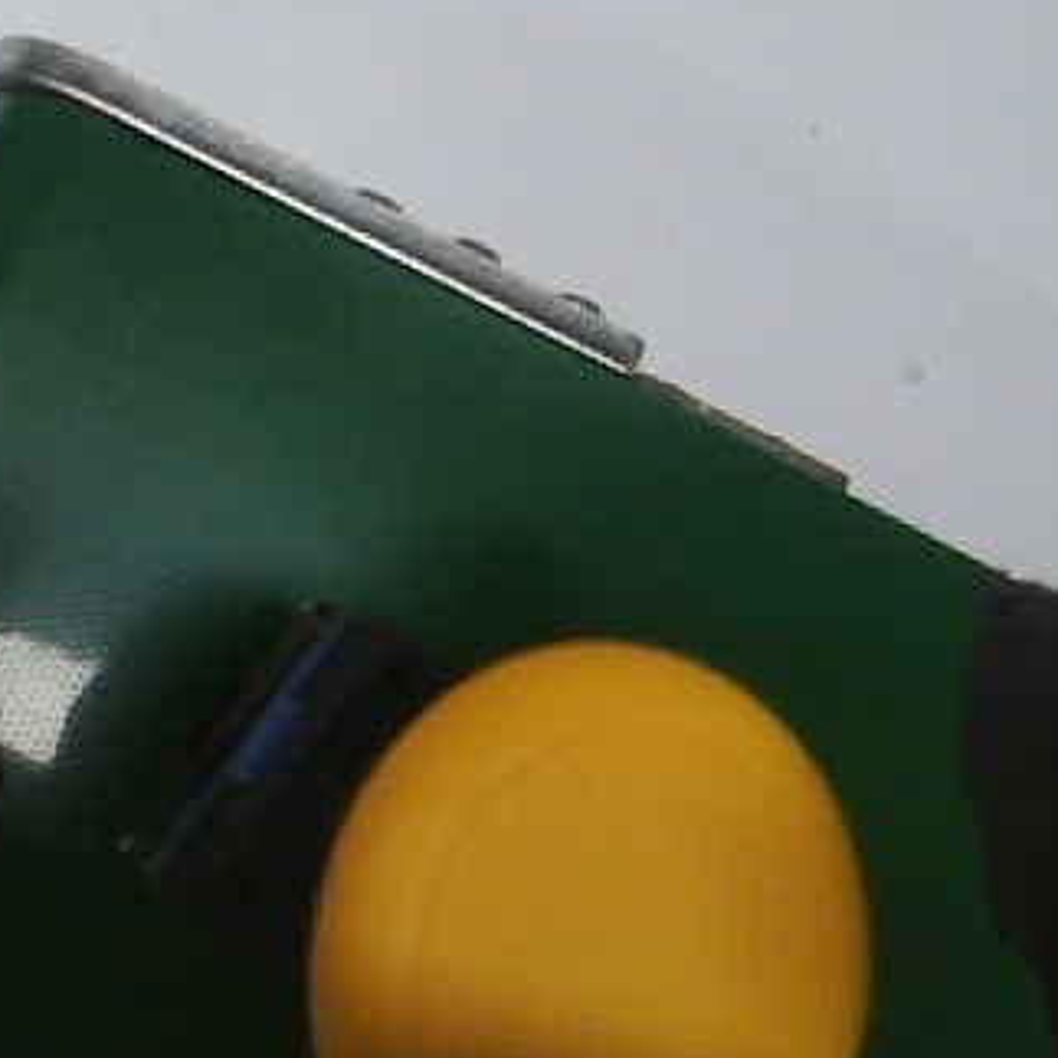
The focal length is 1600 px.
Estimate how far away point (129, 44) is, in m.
0.250
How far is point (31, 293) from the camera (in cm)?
17.8
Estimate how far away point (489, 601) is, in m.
0.190
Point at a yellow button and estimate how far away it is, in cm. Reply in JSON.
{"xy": [594, 912], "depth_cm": 11.8}
